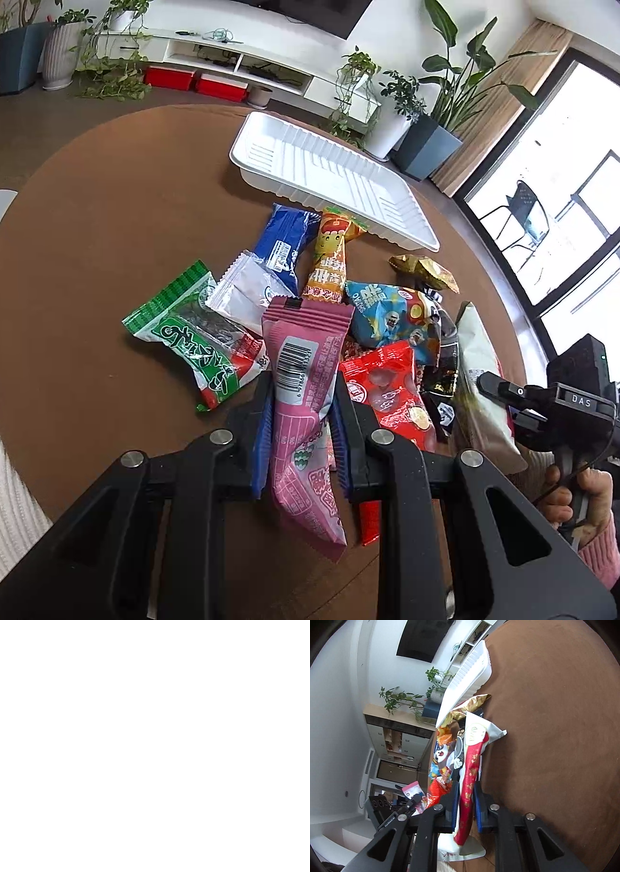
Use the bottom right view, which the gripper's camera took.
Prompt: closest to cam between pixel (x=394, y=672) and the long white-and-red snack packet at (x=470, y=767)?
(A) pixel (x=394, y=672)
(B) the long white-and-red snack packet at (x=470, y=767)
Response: (B) the long white-and-red snack packet at (x=470, y=767)

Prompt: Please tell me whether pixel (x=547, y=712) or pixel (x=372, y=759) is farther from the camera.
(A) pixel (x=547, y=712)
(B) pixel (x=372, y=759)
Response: (B) pixel (x=372, y=759)

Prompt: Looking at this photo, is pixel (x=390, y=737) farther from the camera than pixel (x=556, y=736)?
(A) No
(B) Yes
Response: (B) Yes

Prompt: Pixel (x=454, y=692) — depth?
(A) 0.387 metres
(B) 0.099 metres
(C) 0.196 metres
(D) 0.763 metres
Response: (A) 0.387 metres

